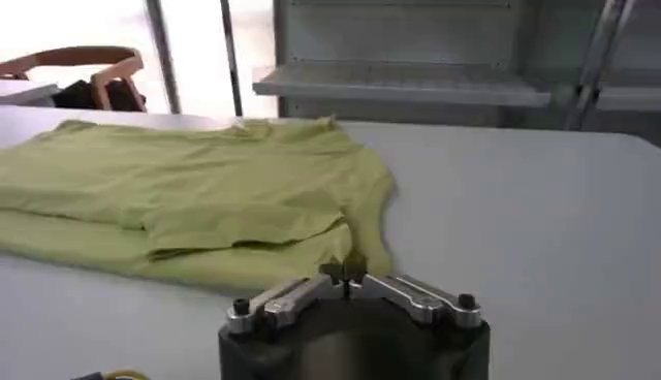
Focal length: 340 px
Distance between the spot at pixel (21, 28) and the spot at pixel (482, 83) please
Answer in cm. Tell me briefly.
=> 230.3 cm or so.
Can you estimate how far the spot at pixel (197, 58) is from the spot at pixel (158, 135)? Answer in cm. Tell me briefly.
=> Looks like 139.7 cm.
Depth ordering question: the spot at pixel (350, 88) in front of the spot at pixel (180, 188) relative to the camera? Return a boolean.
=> False
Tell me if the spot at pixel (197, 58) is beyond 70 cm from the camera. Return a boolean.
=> True
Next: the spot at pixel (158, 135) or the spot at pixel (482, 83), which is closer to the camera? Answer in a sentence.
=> The spot at pixel (158, 135) is closest.
